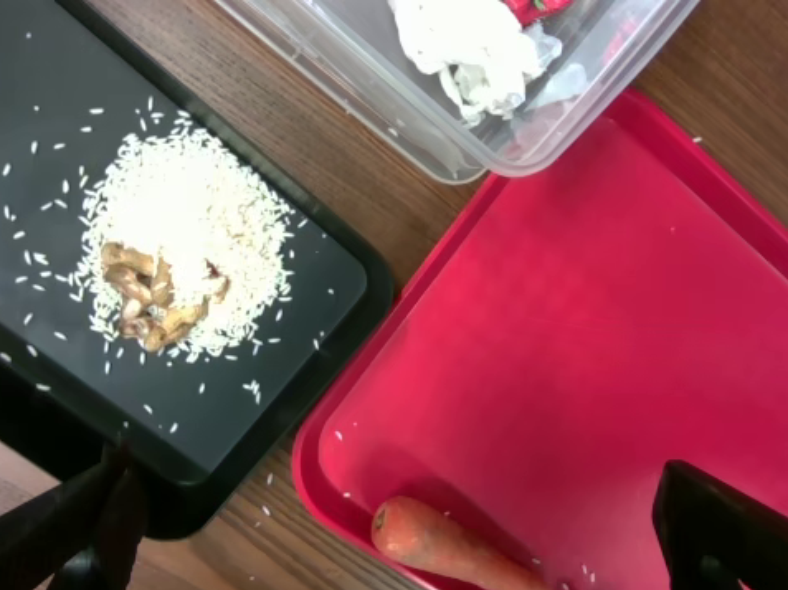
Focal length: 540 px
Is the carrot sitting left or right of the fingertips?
right
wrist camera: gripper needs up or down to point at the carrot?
down
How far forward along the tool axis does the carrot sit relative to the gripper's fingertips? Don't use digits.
fourteen centimetres
